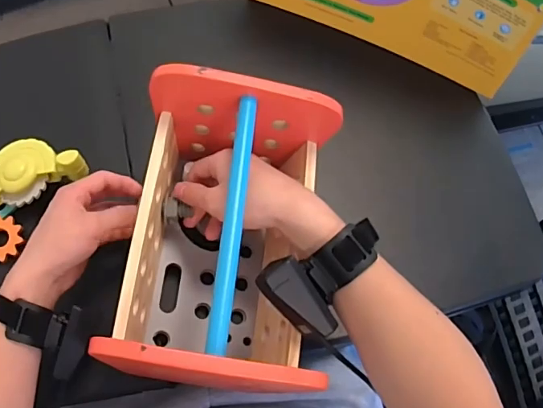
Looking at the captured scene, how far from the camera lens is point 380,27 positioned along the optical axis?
2.182 feet

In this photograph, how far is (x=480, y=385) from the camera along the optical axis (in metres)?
0.332

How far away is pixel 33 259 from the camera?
376 millimetres

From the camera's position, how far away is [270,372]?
1.108ft

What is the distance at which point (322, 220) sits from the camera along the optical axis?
1.251 feet

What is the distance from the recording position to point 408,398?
0.353 meters

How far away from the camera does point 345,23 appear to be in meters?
0.681
